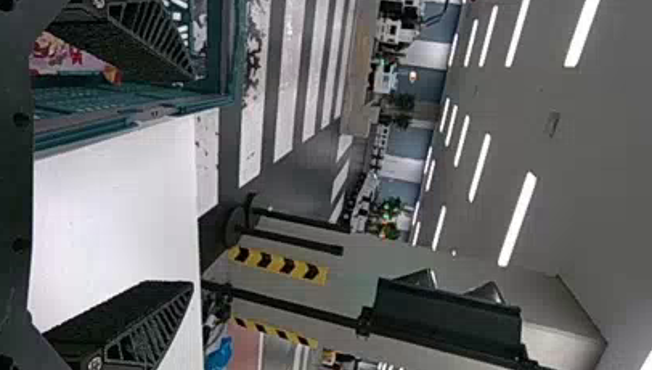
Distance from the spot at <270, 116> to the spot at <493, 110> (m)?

Around 4.573 metres.

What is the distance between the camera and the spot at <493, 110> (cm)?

Approximately 603.6 centimetres.

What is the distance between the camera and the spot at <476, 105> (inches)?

Estimated at 297.3 inches.

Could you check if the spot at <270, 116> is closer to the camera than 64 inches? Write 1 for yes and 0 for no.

0

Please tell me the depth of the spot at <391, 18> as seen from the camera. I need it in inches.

329.6 inches.

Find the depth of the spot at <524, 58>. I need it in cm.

499.4 centimetres, roughly.

